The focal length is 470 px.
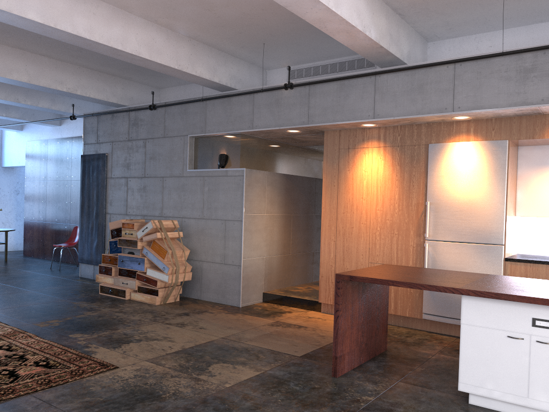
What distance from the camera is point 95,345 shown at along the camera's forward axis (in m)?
5.15

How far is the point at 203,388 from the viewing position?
4.04m

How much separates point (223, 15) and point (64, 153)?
7.77 metres

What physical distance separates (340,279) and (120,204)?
6027 millimetres

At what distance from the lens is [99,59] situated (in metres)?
8.03

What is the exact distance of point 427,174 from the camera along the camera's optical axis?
20.3ft

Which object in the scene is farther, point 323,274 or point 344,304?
point 323,274

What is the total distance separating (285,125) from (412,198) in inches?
82.2

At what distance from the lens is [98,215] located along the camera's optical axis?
30.7ft

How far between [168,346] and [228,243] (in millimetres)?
2514

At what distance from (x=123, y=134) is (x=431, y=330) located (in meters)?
6.53

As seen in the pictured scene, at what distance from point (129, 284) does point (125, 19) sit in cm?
399

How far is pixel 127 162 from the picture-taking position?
29.3 feet

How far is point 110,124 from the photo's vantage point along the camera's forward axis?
923 cm

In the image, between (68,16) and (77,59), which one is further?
(77,59)

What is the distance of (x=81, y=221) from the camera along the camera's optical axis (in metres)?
9.70

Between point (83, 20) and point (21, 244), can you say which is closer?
point (83, 20)

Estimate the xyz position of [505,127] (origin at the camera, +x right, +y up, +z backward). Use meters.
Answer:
(2.51, 1.06, -5.65)

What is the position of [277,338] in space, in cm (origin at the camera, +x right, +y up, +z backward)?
(-20, -145, -566)

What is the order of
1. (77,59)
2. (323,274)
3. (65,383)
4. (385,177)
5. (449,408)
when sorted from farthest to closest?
(77,59)
(323,274)
(385,177)
(65,383)
(449,408)

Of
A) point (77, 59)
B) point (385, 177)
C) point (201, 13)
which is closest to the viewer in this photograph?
point (201, 13)

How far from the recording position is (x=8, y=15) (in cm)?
495

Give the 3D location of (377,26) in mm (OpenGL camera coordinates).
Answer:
(932, 2148, -5375)
